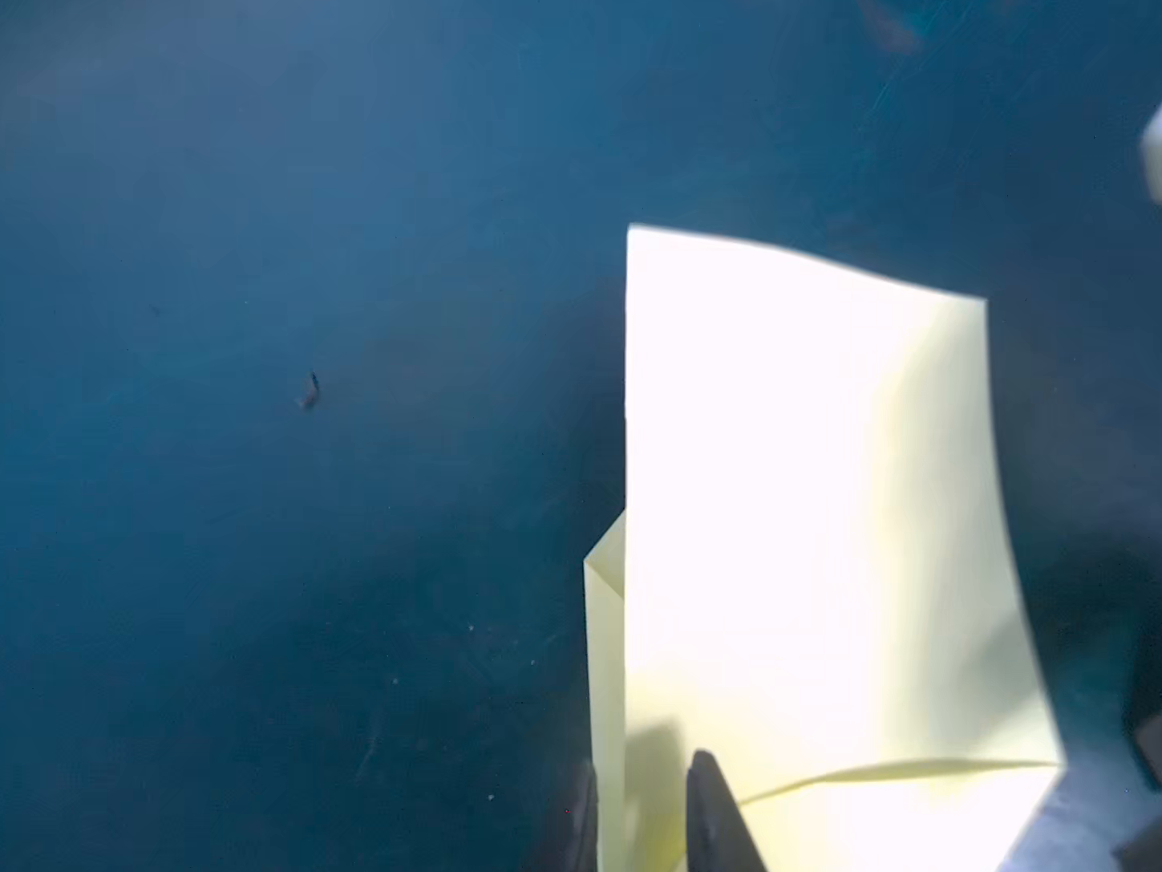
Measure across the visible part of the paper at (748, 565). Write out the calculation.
True span ~ 9.8 cm
Edges: (587, 567), (1012, 563)
Span in the image = sqrt((1012 - 587)**2 + (567 - 563)**2) = 425 px
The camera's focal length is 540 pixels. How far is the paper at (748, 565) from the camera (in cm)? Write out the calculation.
Depth = focal length * true span / span in the image = 540 * 9.8 / 425 = 12.5 cm
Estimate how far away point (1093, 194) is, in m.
0.14
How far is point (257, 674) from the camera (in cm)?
13.3
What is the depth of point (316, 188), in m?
0.17
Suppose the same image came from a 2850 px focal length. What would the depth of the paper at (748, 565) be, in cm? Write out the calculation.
Depth = focal length * true span / span in the image = 2850 * 9.8 / 425 = 65.7 cm
